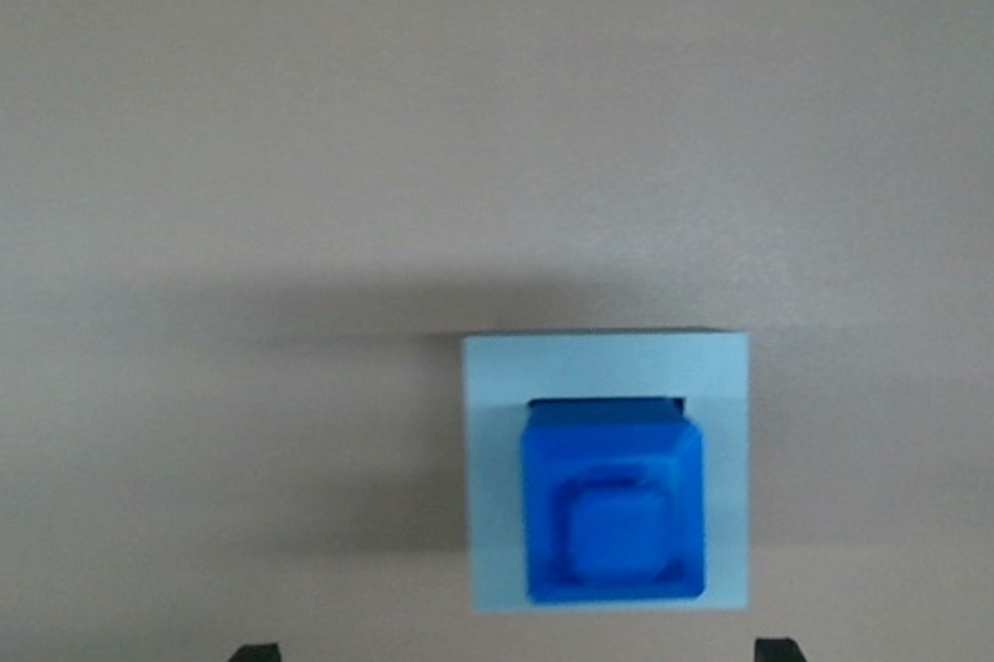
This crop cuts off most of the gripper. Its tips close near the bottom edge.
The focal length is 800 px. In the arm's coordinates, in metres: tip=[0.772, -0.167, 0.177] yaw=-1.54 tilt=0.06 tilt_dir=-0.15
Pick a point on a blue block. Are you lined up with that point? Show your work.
Blue block: at (611, 465)
Spot straight below the gripper: (536, 560)
Gap right in the picture ≈ 0.020 m
Gap up in the picture ≈ 0.023 m
Picture right, in the arm's axes = (cos(yaw), sin(yaw)) = (cos(-1.54), sin(-1.54)) = (0.031, -1.000)
Picture up, in the arm's axes = (-sin(yaw), cos(yaw)) = (1.000, 0.031)
Move = gap right × picture right + gap up × picture up = 0.020 × (0.031, -1.000) + 0.023 × (1.000, 0.031) = (0.024, -0.019) m
Goal = tip + move = (0.772, -0.167) + (0.024, -0.019) = (0.796, -0.186) m
Distance to move = √(0.024² + (-0.019)²) = 0.031 m
Lined up (within 0.02 m)? 0.031 ≥ 0.02, so no
